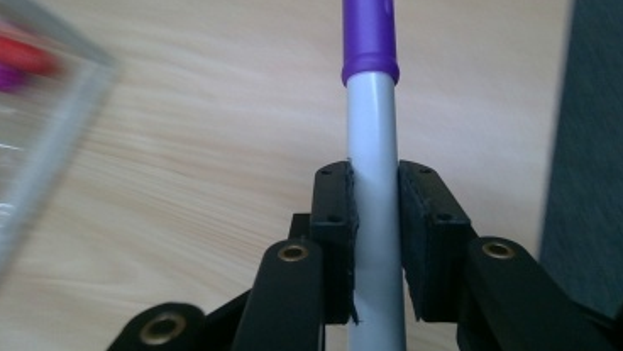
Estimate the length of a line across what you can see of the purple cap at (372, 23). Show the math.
Actual size ≈ 1.6 cm
Edge pixels: (344, 23), (393, 23)
Size in the image = 393 - 344 = 49 px
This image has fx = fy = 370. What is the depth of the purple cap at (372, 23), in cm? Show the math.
Depth = focal length * actual size / size in the image = 370 * 1.6 / 49 = 12.1 cm
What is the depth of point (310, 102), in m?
0.202
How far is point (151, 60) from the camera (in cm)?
22.3
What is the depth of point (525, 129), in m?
0.185
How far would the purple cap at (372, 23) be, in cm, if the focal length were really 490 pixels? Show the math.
Depth = focal length * actual size / size in the image = 490 * 1.6 / 49 = 16.0 cm
